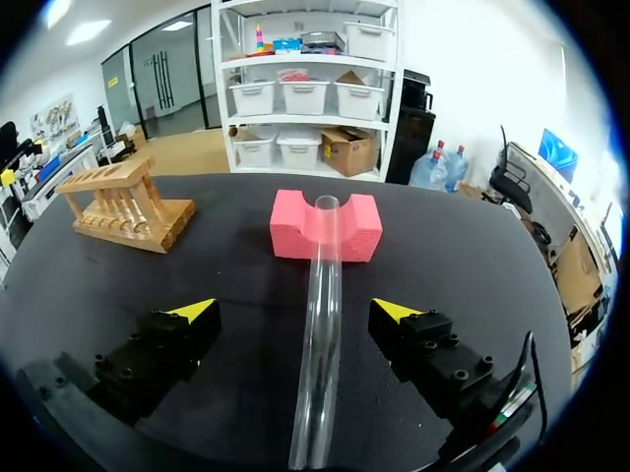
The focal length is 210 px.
Input: Judging by depth only, is point (281,392) nearer to the viewer than point (430,233)? Yes or no?
Output: yes
Input: What's the distance from my viewpoint to point (227,381) (cm)? Answer in a sentence.
Output: From where the picture was taken, point (227,381) is about 9.7 centimetres away.
Input: What's the difference between how far point (312,152) is and how far point (201,383) is from the camera (cm)? Answer in a sentence.
Output: From the camera, point (312,152) is more distant than point (201,383) by 126.5 centimetres.
Input: Estimate how far from the lens point (310,219) is. I need it in cm. Answer in a sentence.
Output: Point (310,219) has a depth from the camera of 16.0 centimetres.
